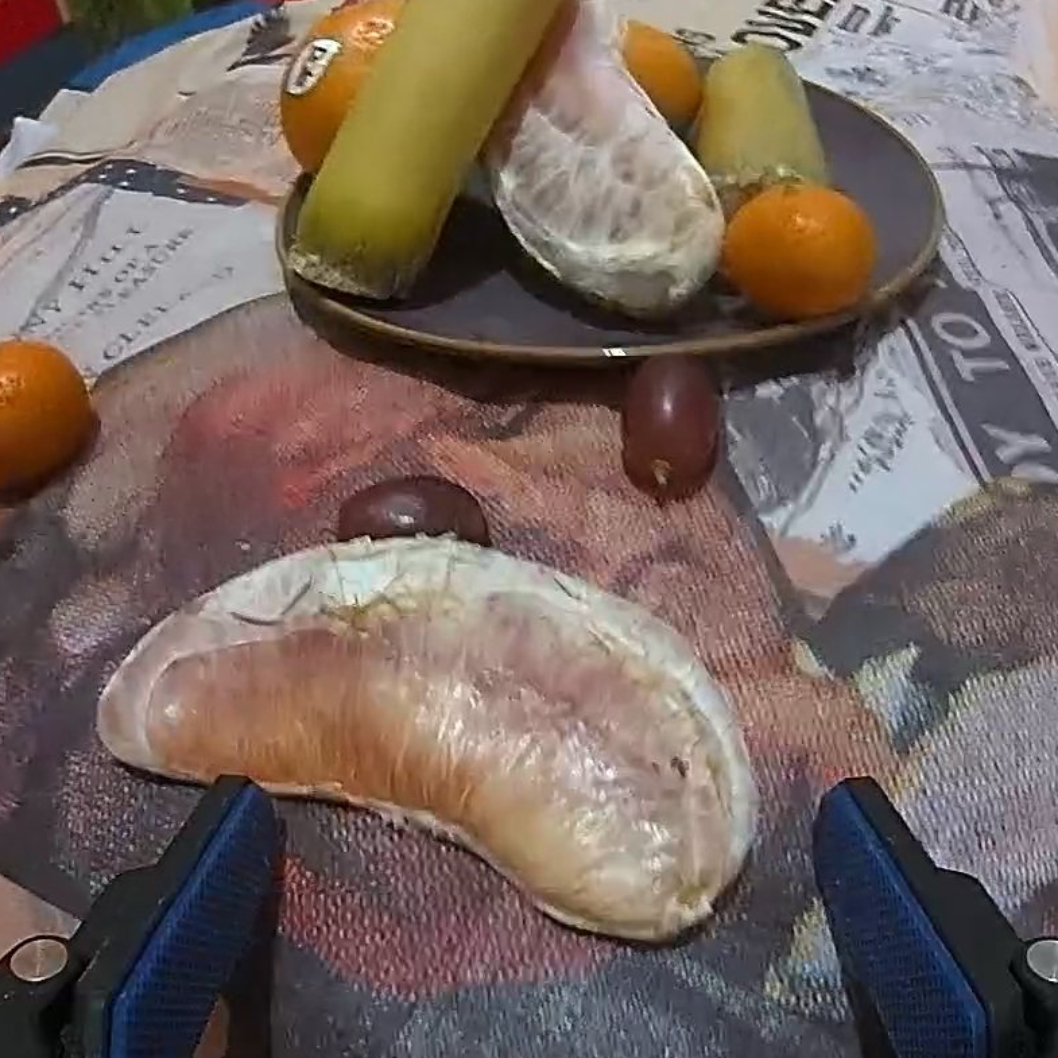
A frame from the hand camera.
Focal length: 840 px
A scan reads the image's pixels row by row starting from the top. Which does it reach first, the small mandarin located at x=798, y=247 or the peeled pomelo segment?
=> the small mandarin
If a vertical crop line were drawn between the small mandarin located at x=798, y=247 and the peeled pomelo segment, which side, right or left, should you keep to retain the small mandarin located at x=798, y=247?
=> right
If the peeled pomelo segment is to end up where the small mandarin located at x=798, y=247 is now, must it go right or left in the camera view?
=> right
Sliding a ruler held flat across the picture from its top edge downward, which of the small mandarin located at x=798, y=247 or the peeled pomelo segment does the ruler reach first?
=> the small mandarin
